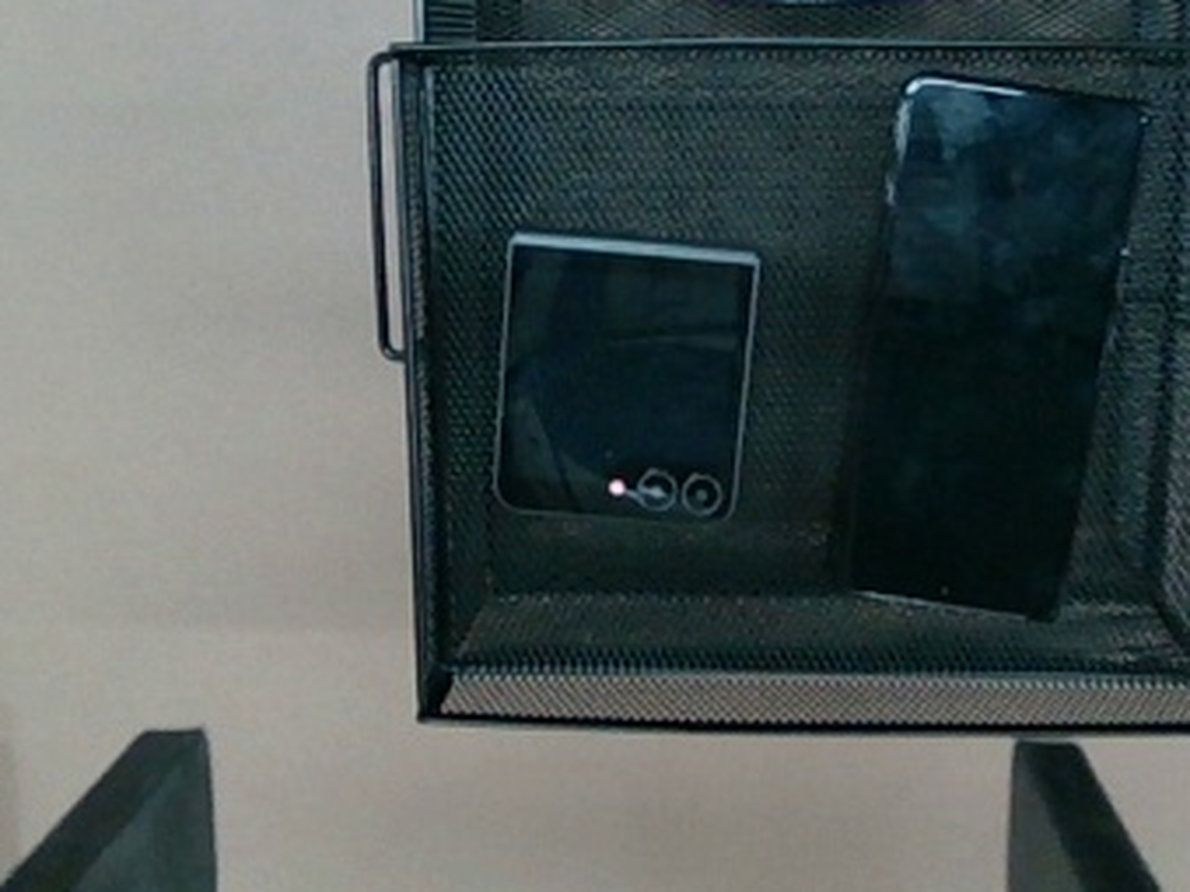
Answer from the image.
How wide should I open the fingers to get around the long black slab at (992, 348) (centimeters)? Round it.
7 centimeters

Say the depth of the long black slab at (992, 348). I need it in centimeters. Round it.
The camera is 40 centimeters from the long black slab at (992, 348).

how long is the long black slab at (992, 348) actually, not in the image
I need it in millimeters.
It's about 159 millimeters long.

